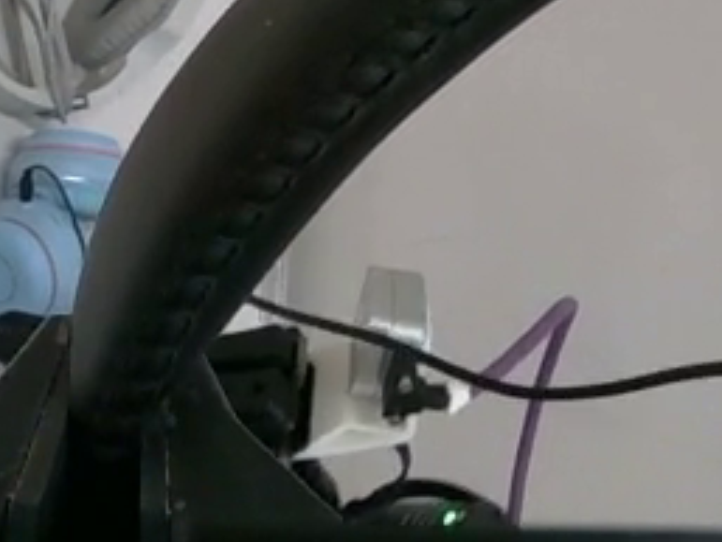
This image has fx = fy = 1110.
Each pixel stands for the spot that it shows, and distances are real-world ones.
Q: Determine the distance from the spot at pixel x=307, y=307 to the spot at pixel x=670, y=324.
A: 12.6 inches
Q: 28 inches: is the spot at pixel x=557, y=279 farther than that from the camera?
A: yes
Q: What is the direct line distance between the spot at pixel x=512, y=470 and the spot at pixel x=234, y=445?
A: 33.6 inches
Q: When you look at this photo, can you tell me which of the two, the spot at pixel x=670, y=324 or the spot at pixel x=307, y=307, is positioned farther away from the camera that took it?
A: the spot at pixel x=307, y=307
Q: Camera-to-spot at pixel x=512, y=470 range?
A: 36.5 inches
